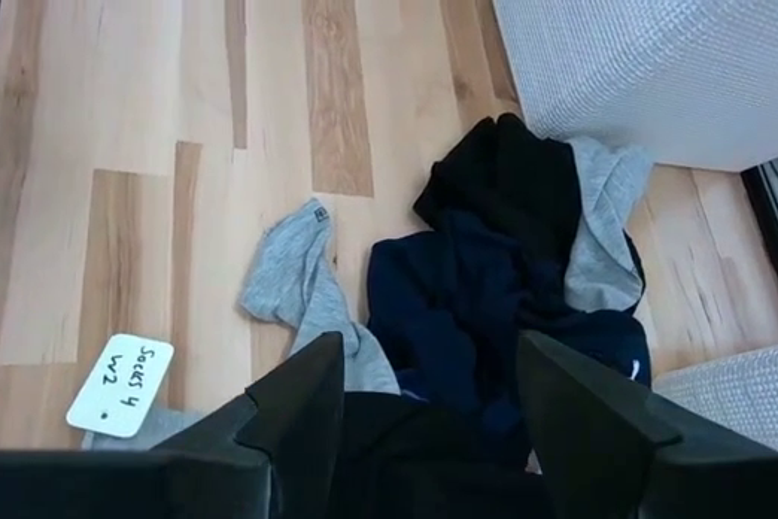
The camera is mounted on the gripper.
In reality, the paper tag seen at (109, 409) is 3.5 centimetres wide.
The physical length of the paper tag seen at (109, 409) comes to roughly 4.9 centimetres.
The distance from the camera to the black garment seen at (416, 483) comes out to 23.2 centimetres.
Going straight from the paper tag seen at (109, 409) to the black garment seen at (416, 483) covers 15.2 centimetres.
